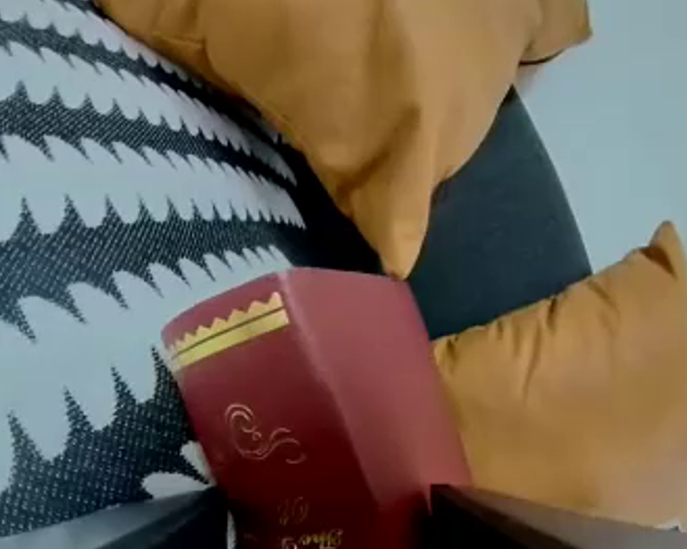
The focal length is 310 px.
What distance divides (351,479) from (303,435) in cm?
1.5

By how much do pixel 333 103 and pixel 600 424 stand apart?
34.7 centimetres

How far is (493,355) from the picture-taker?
268 millimetres

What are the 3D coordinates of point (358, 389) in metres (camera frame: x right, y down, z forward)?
(0.004, 0.028, 0.072)

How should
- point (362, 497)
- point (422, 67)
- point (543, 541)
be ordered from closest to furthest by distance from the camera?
point (543, 541)
point (362, 497)
point (422, 67)

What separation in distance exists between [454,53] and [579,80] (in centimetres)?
42.9

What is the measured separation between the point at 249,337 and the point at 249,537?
0.056 metres

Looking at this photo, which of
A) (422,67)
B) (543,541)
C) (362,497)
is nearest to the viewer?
(543,541)

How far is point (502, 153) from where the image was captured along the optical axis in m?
0.360

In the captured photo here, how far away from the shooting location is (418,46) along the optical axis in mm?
148

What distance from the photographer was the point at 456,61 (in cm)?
17.6

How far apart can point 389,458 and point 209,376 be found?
5.0 cm

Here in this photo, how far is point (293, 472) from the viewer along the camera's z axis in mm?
62

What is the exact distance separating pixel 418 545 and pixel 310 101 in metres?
0.201

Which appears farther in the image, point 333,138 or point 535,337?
point 535,337

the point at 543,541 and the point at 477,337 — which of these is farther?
the point at 477,337

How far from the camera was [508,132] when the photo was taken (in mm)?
365

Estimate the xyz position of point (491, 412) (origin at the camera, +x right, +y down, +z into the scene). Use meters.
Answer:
(0.140, 0.124, 0.260)

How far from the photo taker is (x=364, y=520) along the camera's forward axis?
2.29 inches

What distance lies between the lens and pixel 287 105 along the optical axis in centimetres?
17.3

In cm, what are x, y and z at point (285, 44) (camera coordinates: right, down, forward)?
(-2.9, -12.0, 15.0)

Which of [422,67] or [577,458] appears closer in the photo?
[422,67]

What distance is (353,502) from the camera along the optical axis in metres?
0.059
